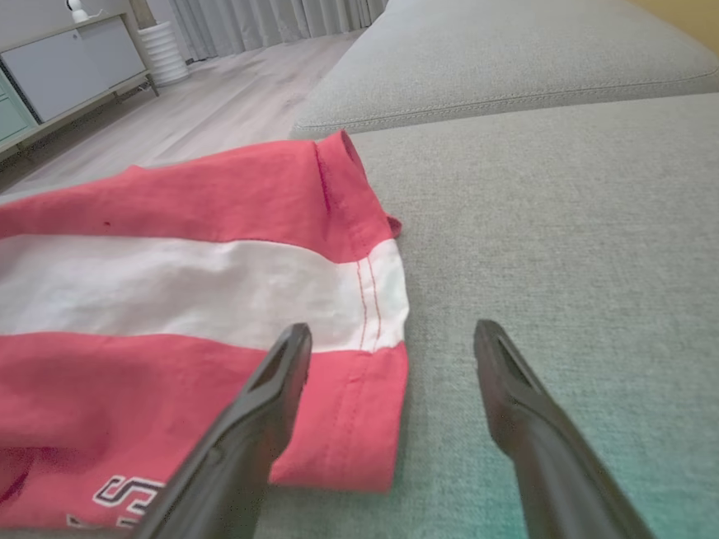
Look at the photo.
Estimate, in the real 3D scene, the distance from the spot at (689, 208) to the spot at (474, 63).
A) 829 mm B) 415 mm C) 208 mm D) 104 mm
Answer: B
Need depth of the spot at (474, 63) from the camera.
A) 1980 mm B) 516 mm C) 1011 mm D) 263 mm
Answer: B
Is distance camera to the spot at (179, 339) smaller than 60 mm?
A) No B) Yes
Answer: A
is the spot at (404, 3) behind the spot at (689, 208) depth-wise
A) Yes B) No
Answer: A
